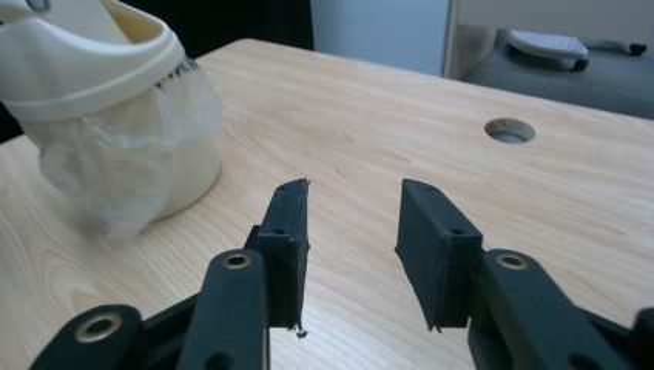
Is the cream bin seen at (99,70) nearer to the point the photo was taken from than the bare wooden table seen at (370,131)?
yes
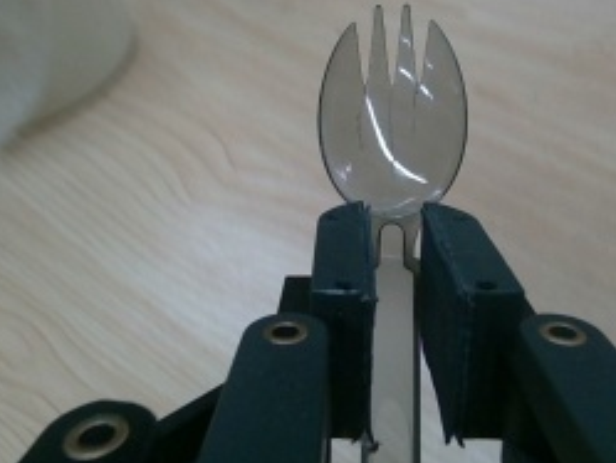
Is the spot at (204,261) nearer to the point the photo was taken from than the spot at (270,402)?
no
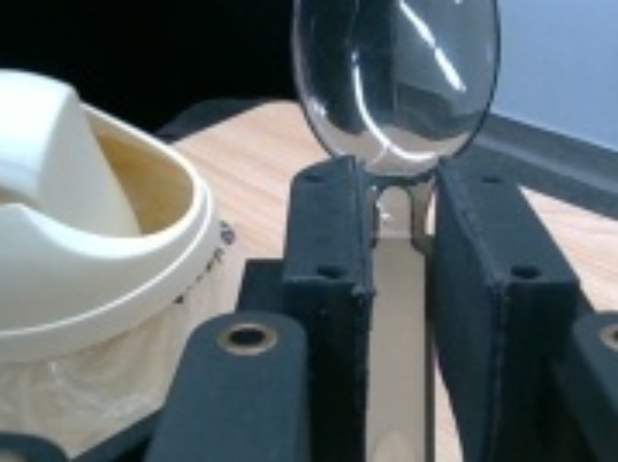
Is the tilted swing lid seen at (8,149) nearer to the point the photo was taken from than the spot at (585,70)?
yes
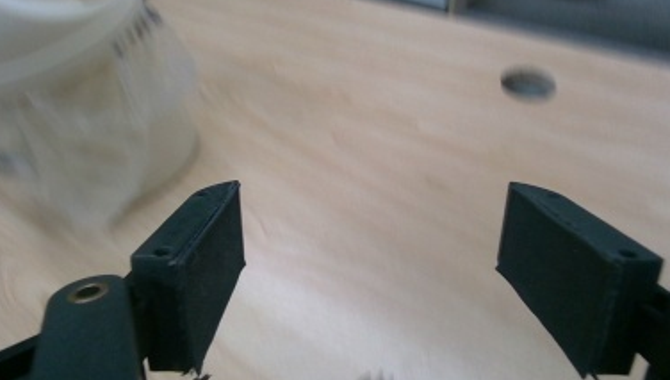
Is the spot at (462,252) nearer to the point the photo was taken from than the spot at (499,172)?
yes
